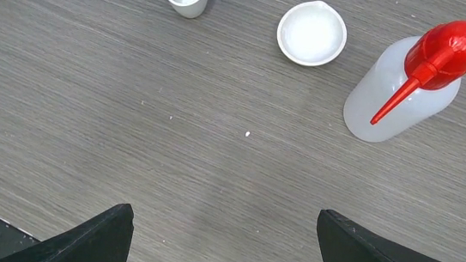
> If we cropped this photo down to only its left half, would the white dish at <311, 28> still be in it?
No
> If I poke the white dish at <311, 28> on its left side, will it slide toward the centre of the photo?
No
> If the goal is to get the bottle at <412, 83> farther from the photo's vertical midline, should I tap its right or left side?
Left
